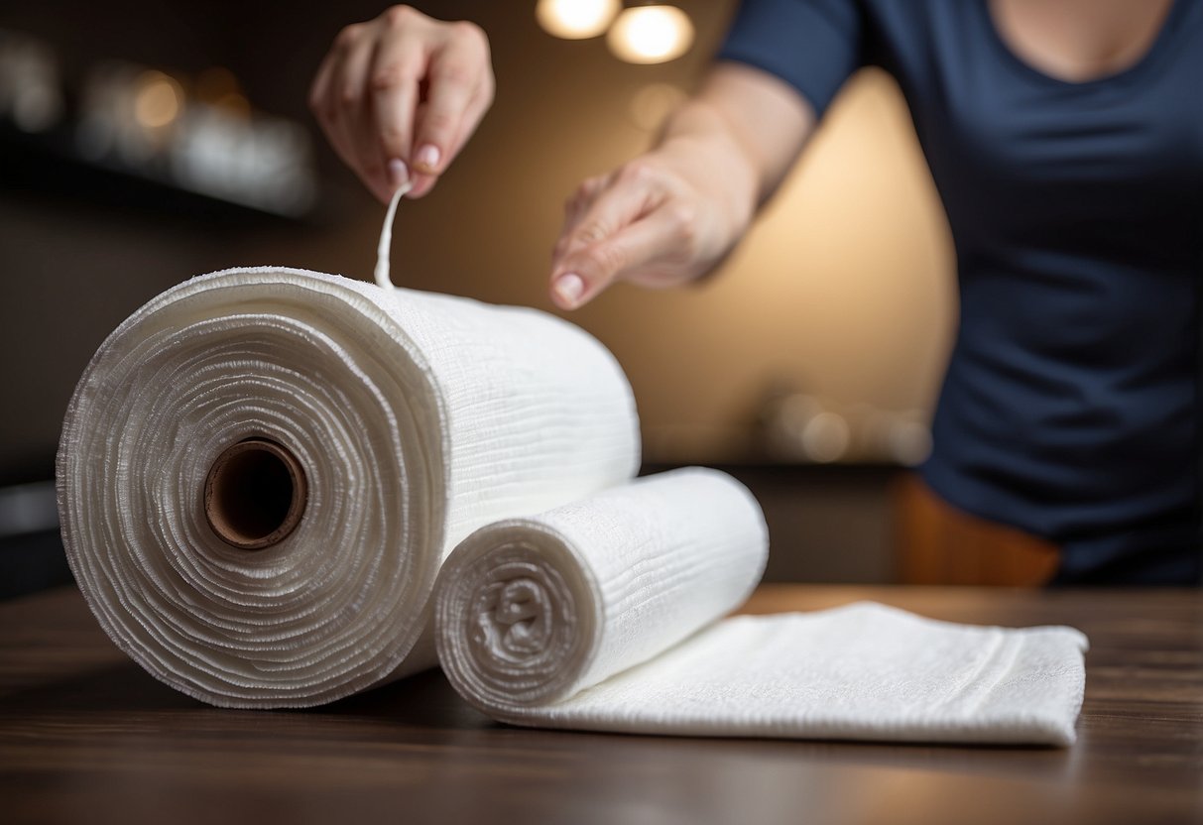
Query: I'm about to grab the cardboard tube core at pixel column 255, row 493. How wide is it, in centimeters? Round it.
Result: 5 cm wide.
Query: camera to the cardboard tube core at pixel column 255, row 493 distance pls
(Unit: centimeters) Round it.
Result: Looks like 98 cm.
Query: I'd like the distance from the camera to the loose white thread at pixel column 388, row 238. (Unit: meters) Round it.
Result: 1.01 m, roughly.
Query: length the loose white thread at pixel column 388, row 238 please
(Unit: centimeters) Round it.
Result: around 5 cm
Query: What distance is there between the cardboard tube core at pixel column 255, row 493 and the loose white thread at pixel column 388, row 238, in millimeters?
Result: ~149 mm
